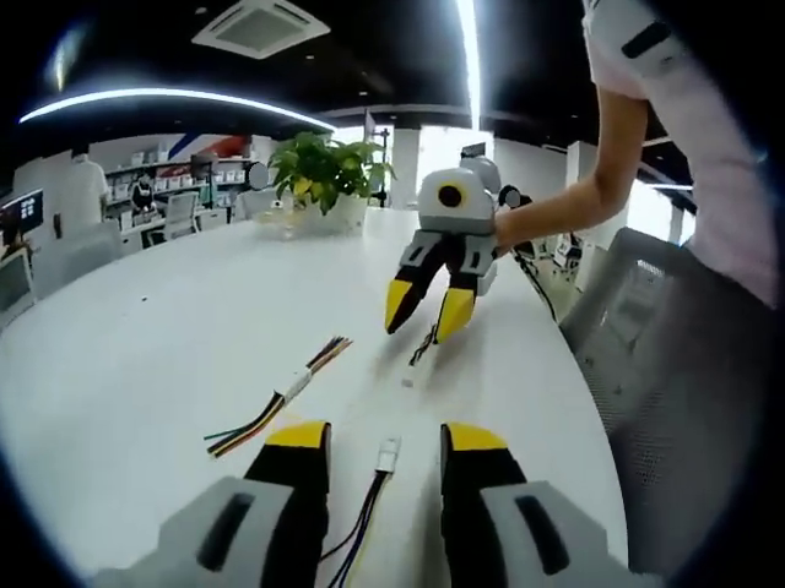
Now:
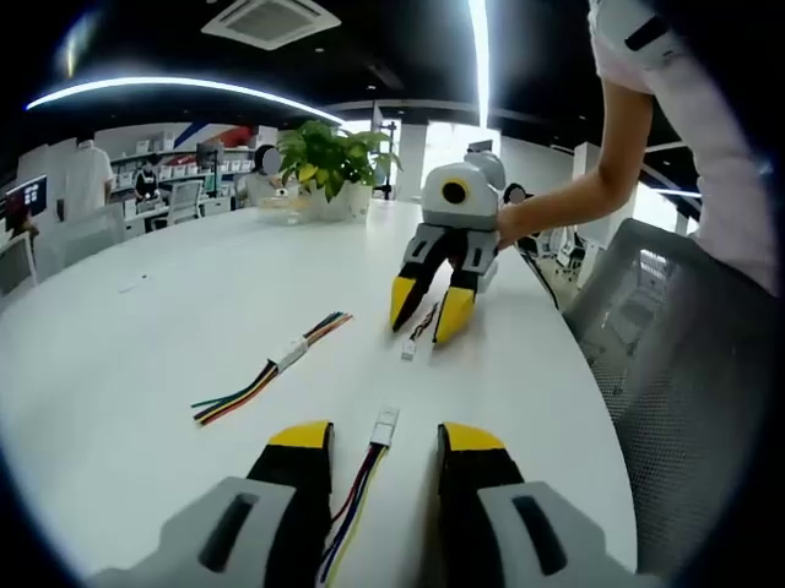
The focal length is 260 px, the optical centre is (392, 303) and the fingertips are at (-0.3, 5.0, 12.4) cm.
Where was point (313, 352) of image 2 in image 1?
[316, 379]
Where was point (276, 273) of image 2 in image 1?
[275, 295]
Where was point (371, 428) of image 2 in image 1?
[375, 455]
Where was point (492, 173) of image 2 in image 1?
[487, 176]
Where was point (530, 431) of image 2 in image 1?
[530, 441]
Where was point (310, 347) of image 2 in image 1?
[314, 375]
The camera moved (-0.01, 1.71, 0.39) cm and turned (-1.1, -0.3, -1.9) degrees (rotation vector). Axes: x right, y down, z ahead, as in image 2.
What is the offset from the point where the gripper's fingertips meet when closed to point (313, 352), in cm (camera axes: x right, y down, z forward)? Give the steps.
Match in image 1: (316, 379)
Lens distortion: too large to triangulate
Depth ≈ 18.8 cm
Right of the camera ≈ -6.0 cm
Down from the camera ≈ 3.7 cm
Offset = (right, down, depth) − fingertips = (-6.0, 3.7, 18.8) − (-0.3, 5.0, 12.4) = (-5.7, -1.3, 6.4) cm
Between the fingers? no
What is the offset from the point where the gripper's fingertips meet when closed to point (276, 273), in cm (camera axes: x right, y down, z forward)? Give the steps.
Match in image 1: (275, 295)
Lens distortion: too large to triangulate
Depth ≈ 32.5 cm
Right of the camera ≈ -15.7 cm
Down from the camera ≈ -4.0 cm
Offset = (right, down, depth) − fingertips = (-15.7, -4.0, 32.5) − (-0.3, 5.0, 12.4) = (-15.4, -9.0, 20.1) cm
Between the fingers? no
